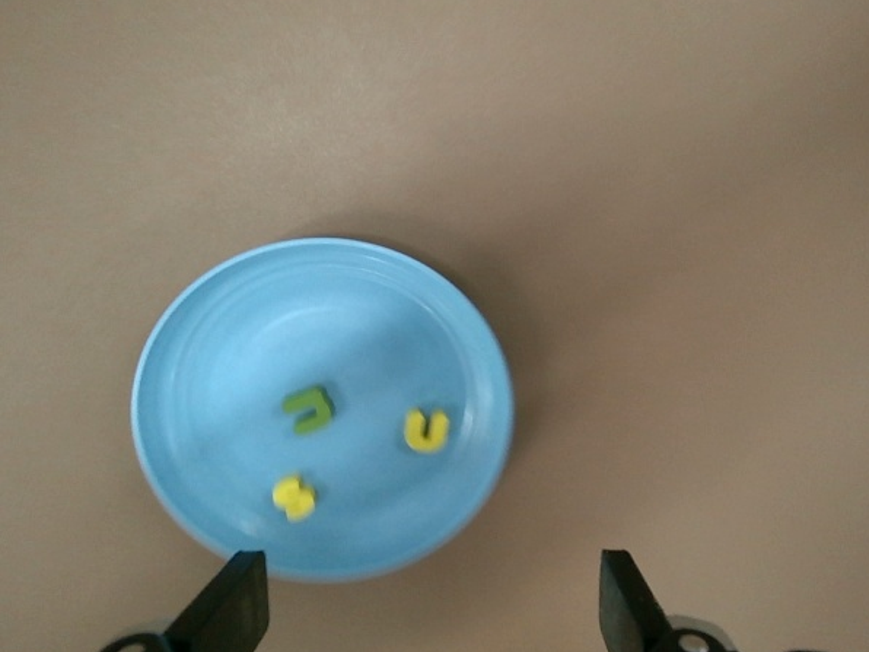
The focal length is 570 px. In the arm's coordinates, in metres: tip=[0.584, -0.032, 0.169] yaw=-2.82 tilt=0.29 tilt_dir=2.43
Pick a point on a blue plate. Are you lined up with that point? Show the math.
Blue plate: pixel (352, 320)
Going straight down, the gripper lands at: (408, 365)
Error right in the picture ~ -0.030 m
Error up in the picture ~ 0.028 m
Picture right, in the arm's axes = (cos(yaw), sin(yaw)) = (cos(-2.82), sin(-2.82)) = (-0.949, -0.316)
Picture up, in the arm's axes = (-sin(yaw), cos(yaw)) = (0.316, -0.949)
Move = error right * picture right + error up * picture up = -0.030 * (-0.949, -0.316) + 0.028 * (0.316, -0.949) = (0.037, -0.017) m
Target = tip + move = (0.584, -0.032) + (0.037, -0.017) = (0.621, -0.049) m
Distance to move = sqrt(0.037**2 + (-0.017)**2) = 0.041 m
Lined up (within 0.02 m)? 0.041 >= 0.02, so no
